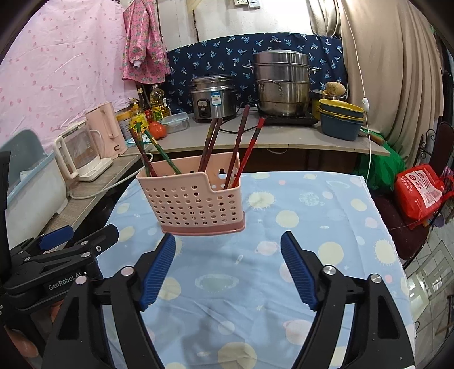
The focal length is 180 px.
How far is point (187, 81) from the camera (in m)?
1.015
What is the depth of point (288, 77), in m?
0.612
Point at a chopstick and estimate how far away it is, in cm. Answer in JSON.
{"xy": [262, 119], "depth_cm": 27.8}
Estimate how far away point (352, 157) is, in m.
0.680
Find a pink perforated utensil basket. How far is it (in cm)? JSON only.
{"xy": [191, 203], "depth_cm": 30.5}
